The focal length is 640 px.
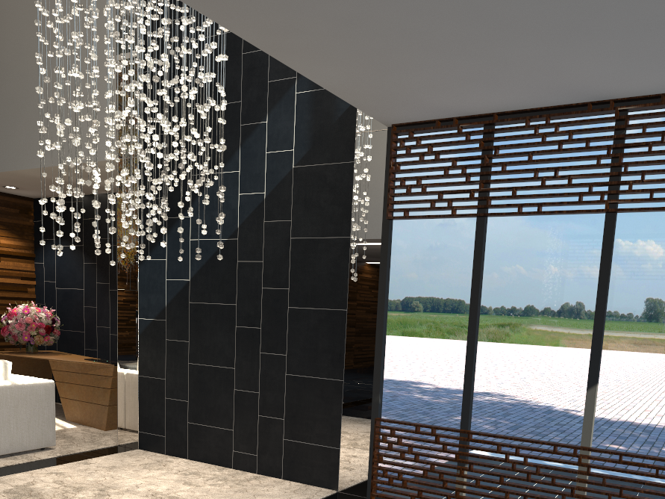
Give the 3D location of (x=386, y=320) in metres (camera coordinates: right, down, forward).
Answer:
(0.41, 0.53, 4.90)

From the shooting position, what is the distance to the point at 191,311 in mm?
5956

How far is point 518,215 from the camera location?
174 inches

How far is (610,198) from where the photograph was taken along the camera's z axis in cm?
415

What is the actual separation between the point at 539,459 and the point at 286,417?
7.06 ft

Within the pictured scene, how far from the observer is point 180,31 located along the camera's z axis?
6278 millimetres

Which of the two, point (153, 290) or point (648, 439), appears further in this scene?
point (153, 290)

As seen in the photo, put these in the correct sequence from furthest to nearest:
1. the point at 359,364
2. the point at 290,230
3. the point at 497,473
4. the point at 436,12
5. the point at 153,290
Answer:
the point at 153,290, the point at 290,230, the point at 359,364, the point at 497,473, the point at 436,12

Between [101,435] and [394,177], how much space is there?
427 centimetres

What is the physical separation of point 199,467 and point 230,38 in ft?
12.0

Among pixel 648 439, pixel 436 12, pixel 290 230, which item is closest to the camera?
pixel 436 12

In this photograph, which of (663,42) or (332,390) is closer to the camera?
(663,42)

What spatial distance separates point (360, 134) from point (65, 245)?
5.40 m

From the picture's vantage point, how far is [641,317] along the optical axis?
3999 millimetres

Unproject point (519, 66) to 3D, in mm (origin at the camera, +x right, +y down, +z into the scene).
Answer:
(1001, -944, 3777)

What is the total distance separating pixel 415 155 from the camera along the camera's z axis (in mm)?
4845

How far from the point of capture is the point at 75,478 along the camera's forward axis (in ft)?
16.4

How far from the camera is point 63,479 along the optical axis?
4.97m

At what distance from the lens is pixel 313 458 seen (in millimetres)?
5125

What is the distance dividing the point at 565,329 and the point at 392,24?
84.9 inches

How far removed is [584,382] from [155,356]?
3.93 meters

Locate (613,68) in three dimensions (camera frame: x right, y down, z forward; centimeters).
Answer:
(149, -93, 372)

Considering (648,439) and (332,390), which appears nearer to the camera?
(648,439)
